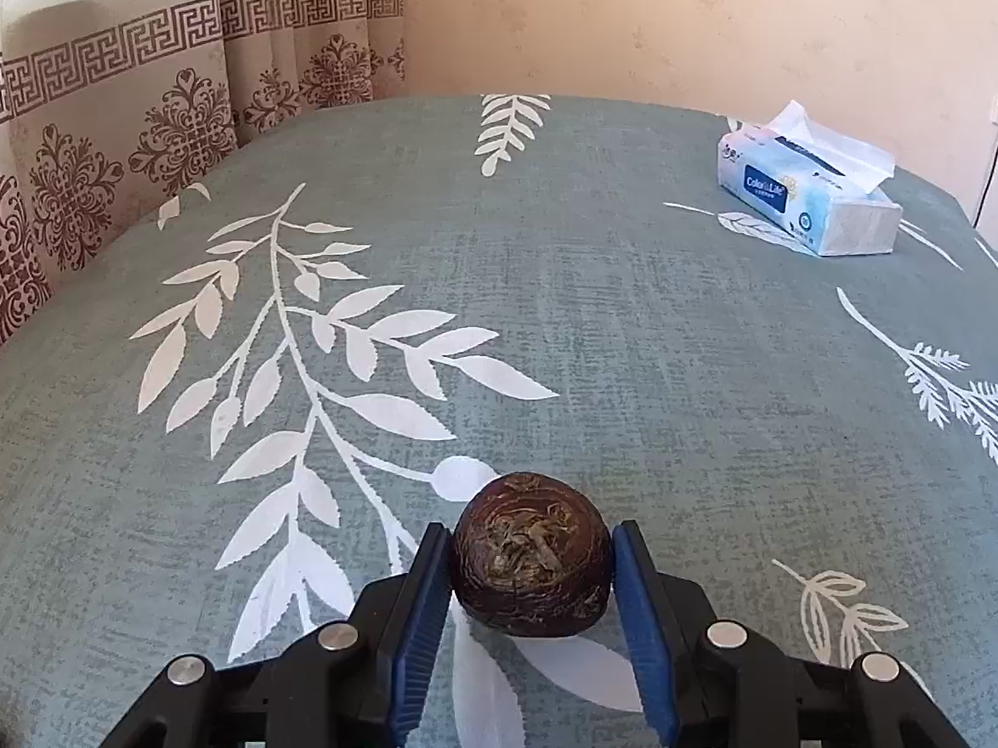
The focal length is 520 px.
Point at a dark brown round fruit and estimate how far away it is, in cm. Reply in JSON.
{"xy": [530, 541], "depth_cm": 10.9}
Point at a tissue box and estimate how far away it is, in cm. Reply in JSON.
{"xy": [790, 184], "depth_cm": 29.8}
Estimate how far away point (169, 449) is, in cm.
16.8
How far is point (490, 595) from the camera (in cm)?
10.6
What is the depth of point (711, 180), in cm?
37.9
